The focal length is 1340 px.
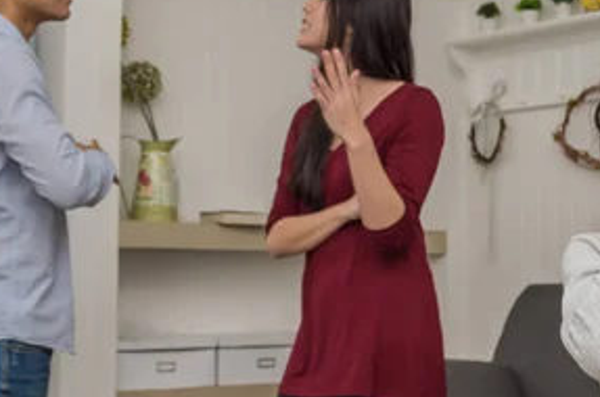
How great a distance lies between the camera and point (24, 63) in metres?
2.35

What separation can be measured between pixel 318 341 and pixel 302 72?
2126mm

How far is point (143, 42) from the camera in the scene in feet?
12.6

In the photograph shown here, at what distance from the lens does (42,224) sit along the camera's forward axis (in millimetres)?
2389

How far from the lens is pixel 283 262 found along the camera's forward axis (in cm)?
413

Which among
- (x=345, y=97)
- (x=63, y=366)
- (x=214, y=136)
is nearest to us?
(x=345, y=97)

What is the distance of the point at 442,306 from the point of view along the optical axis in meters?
4.16

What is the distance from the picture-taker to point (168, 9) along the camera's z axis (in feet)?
12.8

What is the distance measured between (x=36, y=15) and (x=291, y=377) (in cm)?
87

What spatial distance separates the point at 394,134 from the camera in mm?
2188

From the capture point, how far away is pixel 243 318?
4024 millimetres

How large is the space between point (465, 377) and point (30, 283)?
1.21m

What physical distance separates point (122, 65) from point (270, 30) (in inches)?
22.2

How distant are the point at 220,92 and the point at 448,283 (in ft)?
3.02

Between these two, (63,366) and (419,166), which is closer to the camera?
(419,166)

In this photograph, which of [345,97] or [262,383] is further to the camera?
[262,383]

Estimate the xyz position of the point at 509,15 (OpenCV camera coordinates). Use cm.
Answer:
(64, -56, 407)

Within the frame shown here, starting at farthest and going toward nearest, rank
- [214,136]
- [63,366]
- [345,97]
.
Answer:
[214,136], [63,366], [345,97]

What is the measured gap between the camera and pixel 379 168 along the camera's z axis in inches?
81.7

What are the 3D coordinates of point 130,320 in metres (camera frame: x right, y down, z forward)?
(-0.48, 0.35, 3.80)

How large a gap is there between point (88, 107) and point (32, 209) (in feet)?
3.58

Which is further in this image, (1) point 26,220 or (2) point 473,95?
(2) point 473,95

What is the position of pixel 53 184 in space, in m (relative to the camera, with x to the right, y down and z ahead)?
(-0.42, -0.02, 2.30)
